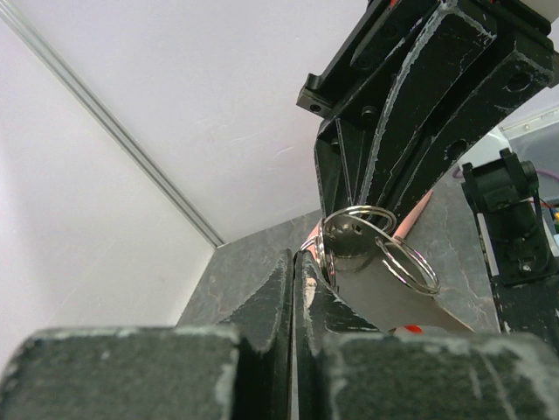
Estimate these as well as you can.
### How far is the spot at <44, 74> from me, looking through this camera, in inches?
35.2

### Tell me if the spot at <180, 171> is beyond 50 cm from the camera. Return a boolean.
true

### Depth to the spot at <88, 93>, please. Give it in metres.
0.953

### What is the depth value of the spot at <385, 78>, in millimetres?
155

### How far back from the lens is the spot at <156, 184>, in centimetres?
105.4

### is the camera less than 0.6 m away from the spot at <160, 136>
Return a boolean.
false

